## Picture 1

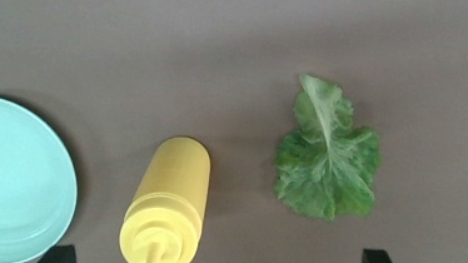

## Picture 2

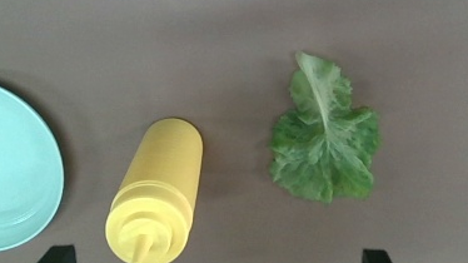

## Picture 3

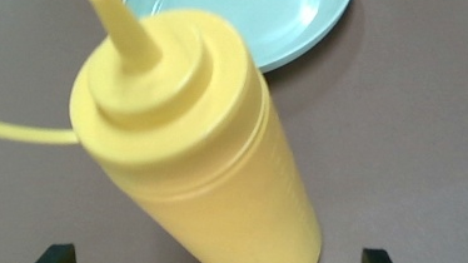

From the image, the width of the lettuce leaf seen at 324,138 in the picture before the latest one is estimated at 11.3 cm.
